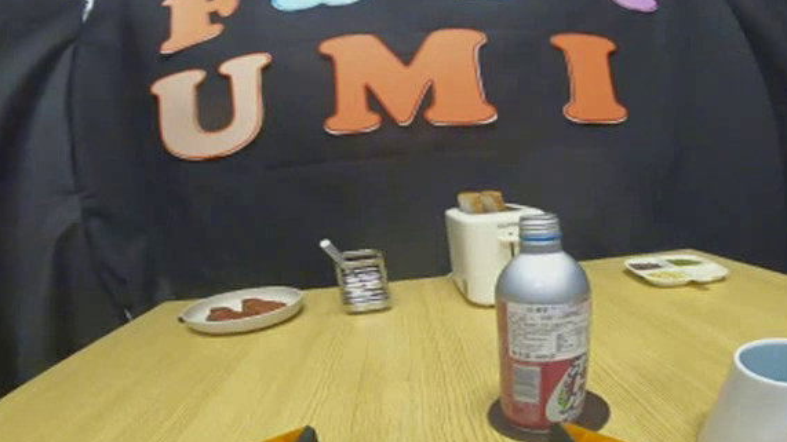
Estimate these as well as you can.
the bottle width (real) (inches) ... 2.3
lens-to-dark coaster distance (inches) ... 11.7
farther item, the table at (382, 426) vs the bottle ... table
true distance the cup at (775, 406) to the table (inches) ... 10.6
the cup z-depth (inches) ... 6.6
